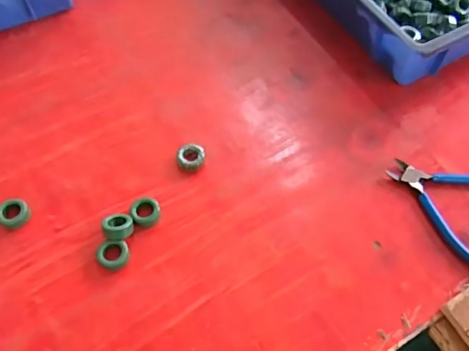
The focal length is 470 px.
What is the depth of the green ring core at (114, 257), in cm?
47.4
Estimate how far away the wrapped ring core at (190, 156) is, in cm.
53.8
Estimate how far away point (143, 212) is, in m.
0.492
